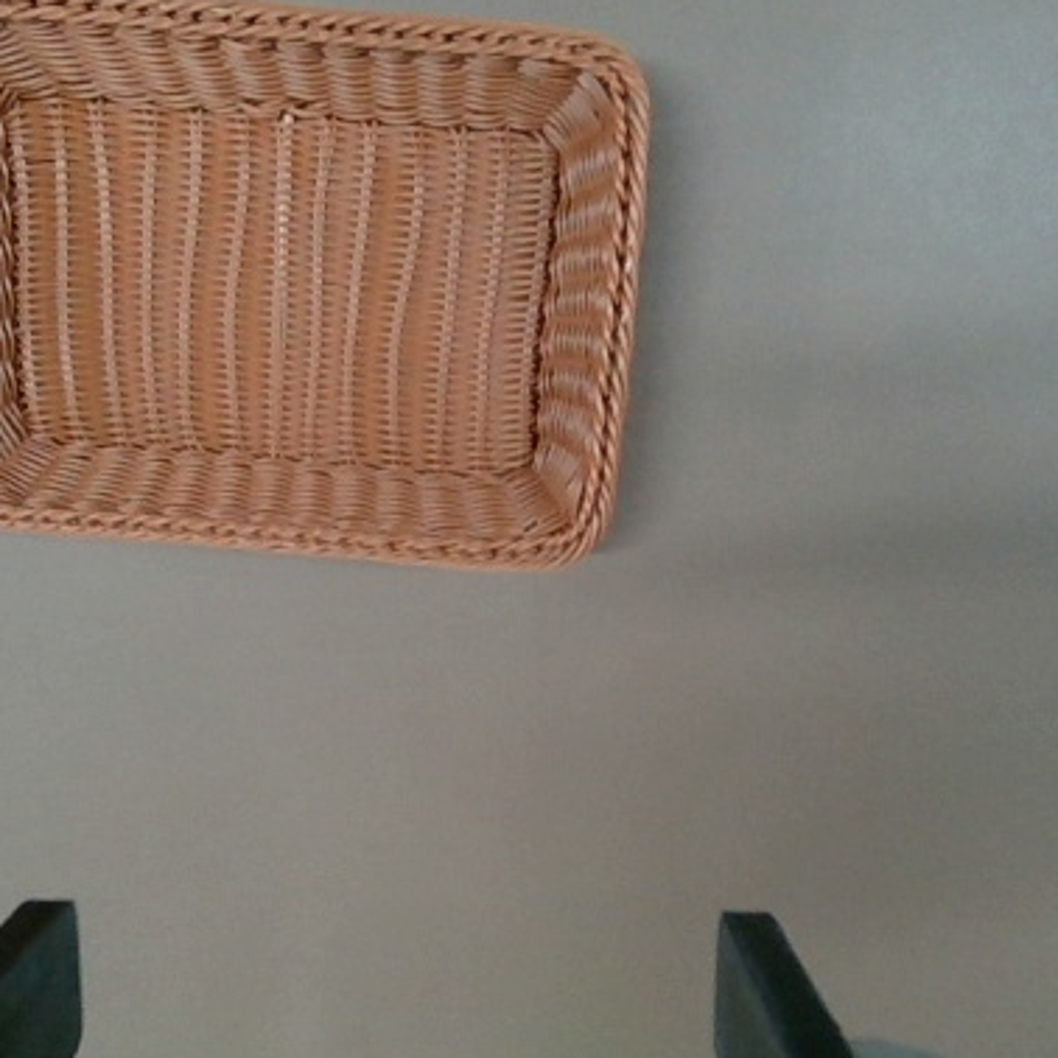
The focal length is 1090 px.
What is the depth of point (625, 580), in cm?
59.3
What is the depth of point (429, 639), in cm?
60.2
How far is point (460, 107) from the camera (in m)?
0.52
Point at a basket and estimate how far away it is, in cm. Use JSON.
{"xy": [256, 275], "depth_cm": 55.7}
